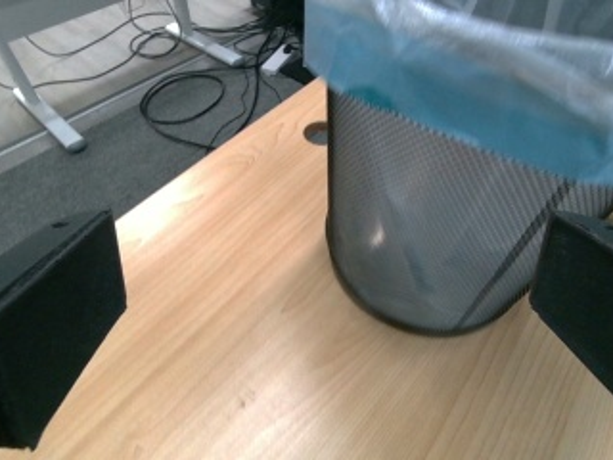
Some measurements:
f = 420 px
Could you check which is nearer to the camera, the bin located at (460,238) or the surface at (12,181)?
the bin located at (460,238)
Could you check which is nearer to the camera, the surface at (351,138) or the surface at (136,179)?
the surface at (351,138)
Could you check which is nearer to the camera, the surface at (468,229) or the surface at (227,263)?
the surface at (468,229)
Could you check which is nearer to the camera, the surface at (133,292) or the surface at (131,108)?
the surface at (133,292)
